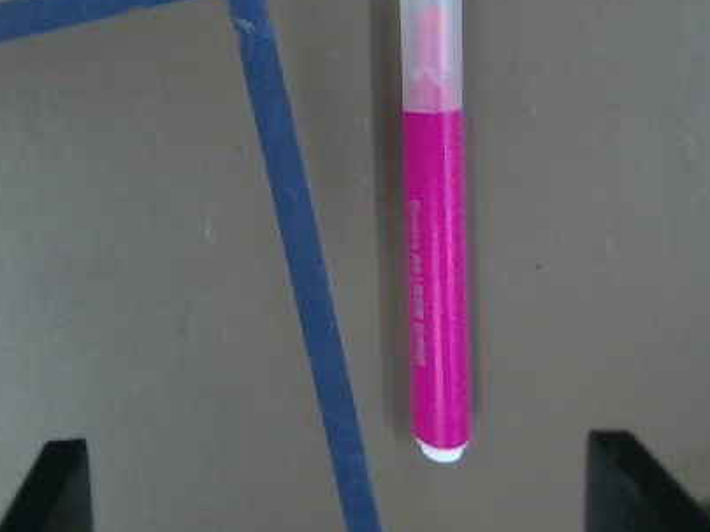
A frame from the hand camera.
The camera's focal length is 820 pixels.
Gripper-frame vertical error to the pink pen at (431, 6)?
up by 92 millimeters
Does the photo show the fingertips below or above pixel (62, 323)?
below
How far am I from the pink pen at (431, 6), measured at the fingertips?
110 millimeters
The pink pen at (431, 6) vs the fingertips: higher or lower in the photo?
higher
